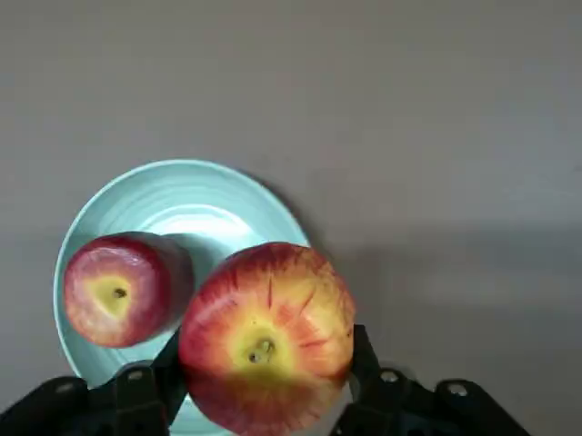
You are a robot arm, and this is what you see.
Find the depth of the green plate seen at (196, 204).
A. 25.5 centimetres
B. 14.9 centimetres
A. 25.5 centimetres
Out of the surface at (104, 242) and the surface at (483, 192), which one is the farther away?
A. the surface at (483, 192)
B. the surface at (104, 242)
A. the surface at (483, 192)
whats closer to the camera the surface at (550, 175) or the surface at (416, 395)
A. the surface at (416, 395)
B. the surface at (550, 175)
A. the surface at (416, 395)
